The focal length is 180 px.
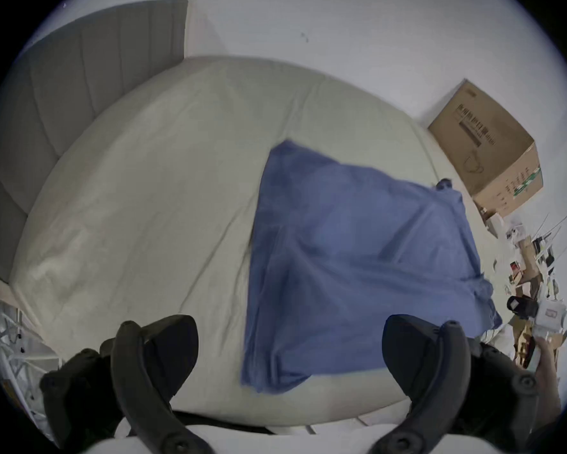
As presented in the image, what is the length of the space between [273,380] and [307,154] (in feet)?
1.09

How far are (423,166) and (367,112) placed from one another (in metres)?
0.27

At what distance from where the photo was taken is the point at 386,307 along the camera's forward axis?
0.20 meters

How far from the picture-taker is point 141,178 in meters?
0.21

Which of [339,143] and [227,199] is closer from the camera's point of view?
[227,199]

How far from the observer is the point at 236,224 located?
213mm

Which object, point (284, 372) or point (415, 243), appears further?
point (415, 243)

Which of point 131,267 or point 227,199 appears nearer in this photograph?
point 131,267

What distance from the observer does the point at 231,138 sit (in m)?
0.28

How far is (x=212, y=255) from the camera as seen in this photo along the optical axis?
0.19 meters

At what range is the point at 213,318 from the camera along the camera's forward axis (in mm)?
159

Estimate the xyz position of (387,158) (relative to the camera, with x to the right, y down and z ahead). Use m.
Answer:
(0.254, -0.172, 0.384)

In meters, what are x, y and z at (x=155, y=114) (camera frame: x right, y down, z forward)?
(-0.285, -0.253, 0.290)

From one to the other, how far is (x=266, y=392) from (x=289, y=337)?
2.63 inches

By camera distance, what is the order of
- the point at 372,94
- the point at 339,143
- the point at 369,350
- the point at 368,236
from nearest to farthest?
1. the point at 369,350
2. the point at 368,236
3. the point at 339,143
4. the point at 372,94

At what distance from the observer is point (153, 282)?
159mm

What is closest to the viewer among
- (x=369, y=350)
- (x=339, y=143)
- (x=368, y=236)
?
(x=369, y=350)

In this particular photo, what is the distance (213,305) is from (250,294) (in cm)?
4.0

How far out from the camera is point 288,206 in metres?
0.24

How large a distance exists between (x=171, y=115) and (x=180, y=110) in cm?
2.4

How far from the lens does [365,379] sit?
160mm

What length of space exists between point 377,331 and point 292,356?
0.12 metres

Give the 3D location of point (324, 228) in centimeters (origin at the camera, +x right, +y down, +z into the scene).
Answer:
(5.4, 0.1, 23.8)
